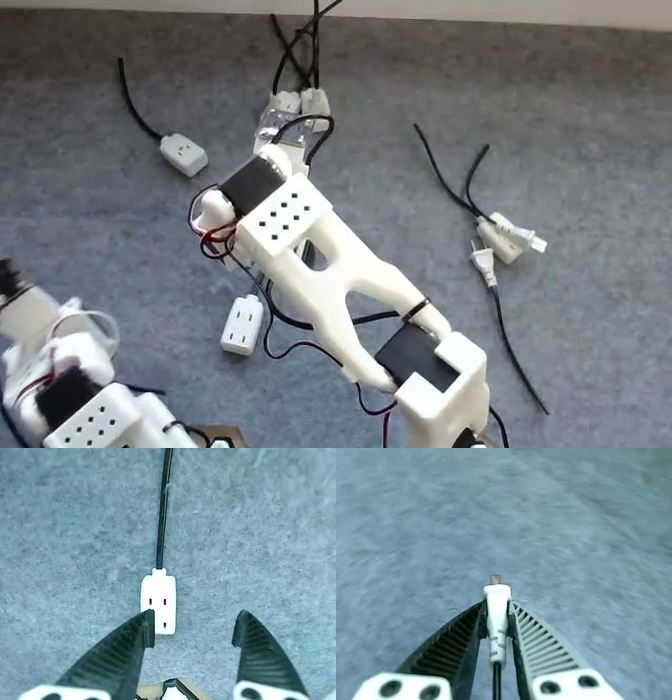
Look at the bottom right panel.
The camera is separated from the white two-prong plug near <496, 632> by 12 centimetres.
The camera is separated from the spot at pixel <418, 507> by 21 centimetres.
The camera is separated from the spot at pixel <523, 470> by 22 centimetres.
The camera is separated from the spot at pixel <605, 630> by 17 centimetres.
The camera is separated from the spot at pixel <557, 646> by 9 centimetres.
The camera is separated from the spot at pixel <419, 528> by 20 centimetres.
